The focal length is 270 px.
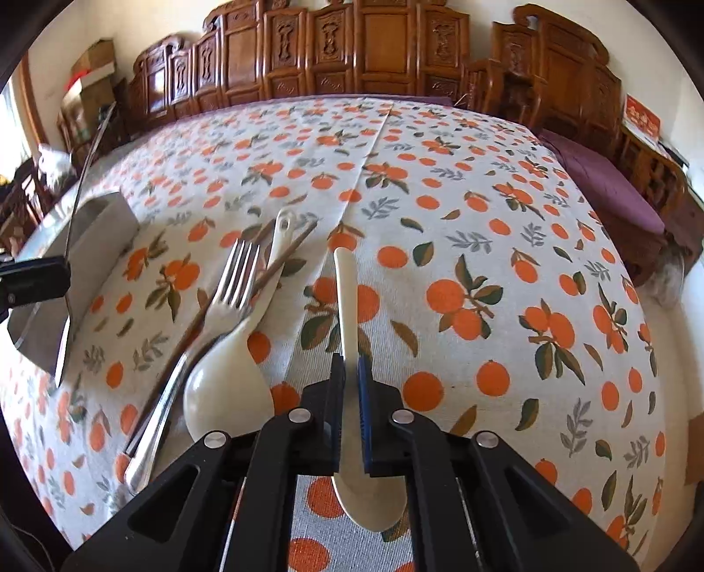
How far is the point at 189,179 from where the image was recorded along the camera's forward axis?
0.958 ft

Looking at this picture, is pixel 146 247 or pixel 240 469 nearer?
pixel 240 469

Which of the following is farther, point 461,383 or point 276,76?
point 276,76

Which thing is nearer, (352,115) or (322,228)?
(322,228)

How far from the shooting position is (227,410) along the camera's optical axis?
0.111 metres

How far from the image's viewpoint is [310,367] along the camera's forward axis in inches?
5.54

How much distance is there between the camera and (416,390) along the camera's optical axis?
0.131m

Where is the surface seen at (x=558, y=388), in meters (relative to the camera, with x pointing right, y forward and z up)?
(0.125, 0.120, -0.055)

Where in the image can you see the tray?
[100,220]

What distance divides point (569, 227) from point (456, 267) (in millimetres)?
165

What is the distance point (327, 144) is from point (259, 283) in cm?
23.9

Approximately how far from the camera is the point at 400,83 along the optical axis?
865 millimetres

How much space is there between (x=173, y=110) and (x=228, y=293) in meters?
1.783

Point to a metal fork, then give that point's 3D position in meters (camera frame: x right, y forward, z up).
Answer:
[232, 282], at (-0.074, 0.159, 0.009)

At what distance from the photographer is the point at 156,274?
0.623 ft

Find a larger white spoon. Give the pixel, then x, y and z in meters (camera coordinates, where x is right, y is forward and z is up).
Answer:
(224,379), at (-0.061, 0.117, -0.040)

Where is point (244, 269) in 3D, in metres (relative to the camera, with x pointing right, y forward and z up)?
(-0.068, 0.164, 0.018)

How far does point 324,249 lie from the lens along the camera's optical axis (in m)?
0.192

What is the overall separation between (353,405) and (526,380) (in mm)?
101

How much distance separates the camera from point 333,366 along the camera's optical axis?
10.9 centimetres
